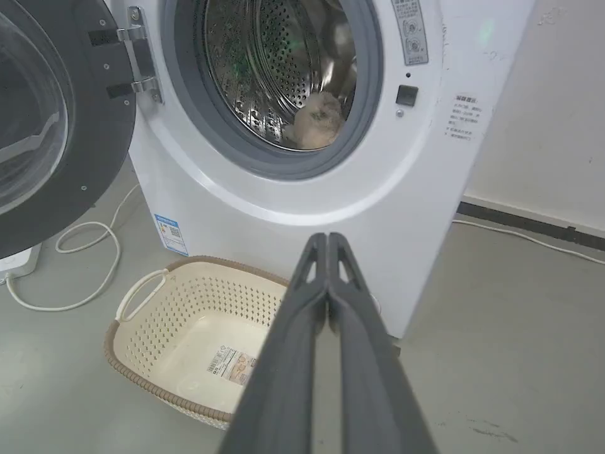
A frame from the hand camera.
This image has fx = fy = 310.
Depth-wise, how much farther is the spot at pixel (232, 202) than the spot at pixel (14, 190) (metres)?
approximately 0.208 m
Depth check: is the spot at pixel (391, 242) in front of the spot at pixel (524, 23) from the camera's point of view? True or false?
false
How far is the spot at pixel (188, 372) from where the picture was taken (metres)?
approximately 0.585 m
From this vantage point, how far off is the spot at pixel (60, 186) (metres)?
approximately 0.474 m
